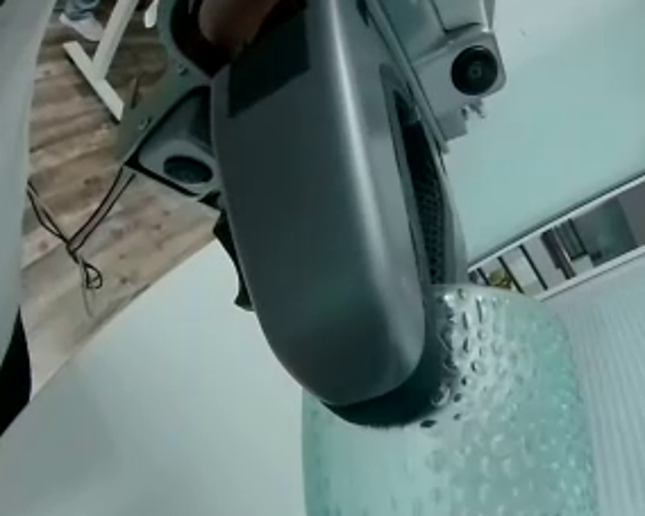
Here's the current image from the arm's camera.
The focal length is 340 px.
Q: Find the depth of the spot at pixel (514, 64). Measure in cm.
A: 151.7
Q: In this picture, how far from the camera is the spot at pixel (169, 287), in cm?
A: 48.9
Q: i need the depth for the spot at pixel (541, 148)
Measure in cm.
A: 156.4
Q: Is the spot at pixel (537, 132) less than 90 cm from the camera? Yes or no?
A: no
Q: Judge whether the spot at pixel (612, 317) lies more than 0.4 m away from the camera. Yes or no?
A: yes
